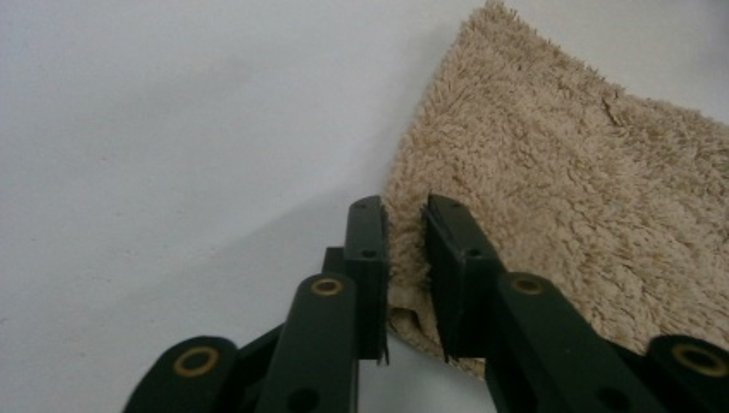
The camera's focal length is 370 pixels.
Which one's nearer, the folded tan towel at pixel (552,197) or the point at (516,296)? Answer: The closer one is the point at (516,296).
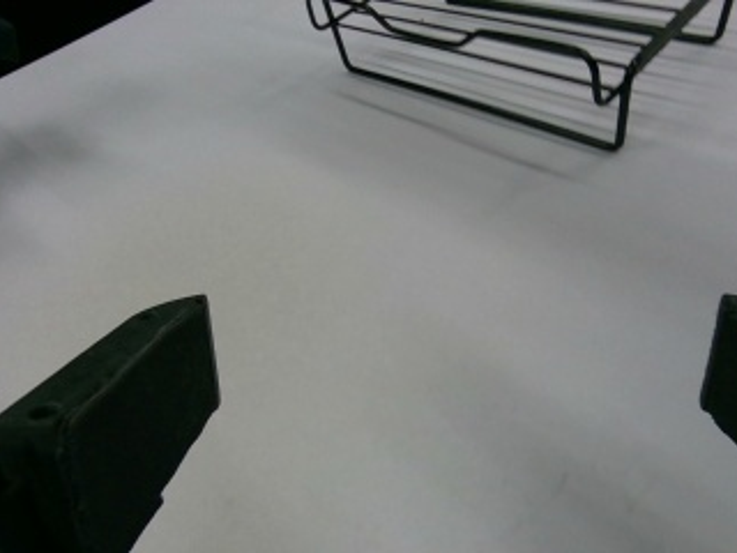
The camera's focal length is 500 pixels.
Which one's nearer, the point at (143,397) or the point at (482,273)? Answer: The closer one is the point at (143,397).
